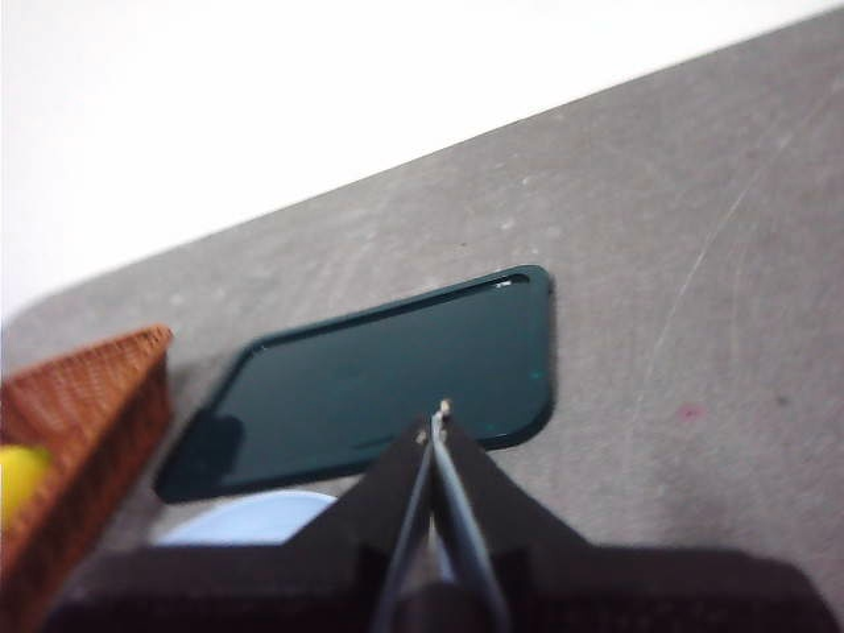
<question>Say whether the lemon at (15, 479) is less than 10 cm from the pincer tips. (Y/N)</question>
<answer>N</answer>
